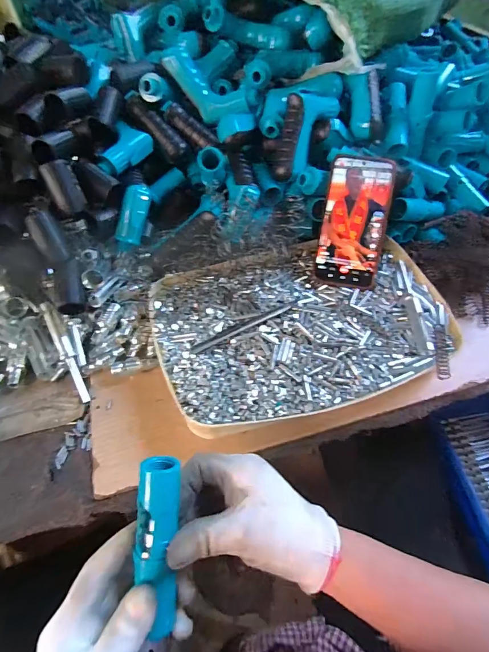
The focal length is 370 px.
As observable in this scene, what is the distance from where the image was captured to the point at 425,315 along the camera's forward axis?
1.405 ft

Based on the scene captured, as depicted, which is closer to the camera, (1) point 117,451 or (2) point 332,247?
(1) point 117,451

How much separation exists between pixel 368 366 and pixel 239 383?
0.143 metres

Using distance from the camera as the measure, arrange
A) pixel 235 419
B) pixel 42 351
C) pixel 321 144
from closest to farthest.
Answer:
pixel 235 419 → pixel 42 351 → pixel 321 144

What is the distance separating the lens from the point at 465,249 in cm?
50.0

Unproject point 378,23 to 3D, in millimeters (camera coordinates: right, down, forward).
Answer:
(184, -416, 506)

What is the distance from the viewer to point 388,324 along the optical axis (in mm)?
436

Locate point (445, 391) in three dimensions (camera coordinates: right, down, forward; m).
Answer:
(0.232, 0.075, 0.424)

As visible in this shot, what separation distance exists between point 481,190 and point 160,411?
0.591 m

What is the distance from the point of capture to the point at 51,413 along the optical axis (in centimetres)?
42.4

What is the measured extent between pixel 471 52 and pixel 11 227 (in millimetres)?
1010

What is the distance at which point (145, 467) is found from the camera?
0.261 meters

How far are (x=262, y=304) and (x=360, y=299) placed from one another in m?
0.122

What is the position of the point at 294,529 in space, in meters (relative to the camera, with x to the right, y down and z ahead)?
(0.036, 0.144, 0.261)

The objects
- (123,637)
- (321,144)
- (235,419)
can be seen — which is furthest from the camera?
(321,144)

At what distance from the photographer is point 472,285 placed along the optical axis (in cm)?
48.9

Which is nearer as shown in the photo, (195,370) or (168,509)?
(168,509)

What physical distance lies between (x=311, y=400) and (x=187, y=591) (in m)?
0.191

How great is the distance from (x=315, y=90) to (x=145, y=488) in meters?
0.511

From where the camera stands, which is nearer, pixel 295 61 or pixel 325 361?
pixel 325 361

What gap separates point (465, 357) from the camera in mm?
455

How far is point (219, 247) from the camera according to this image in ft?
1.545

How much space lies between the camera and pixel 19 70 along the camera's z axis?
1.570 ft
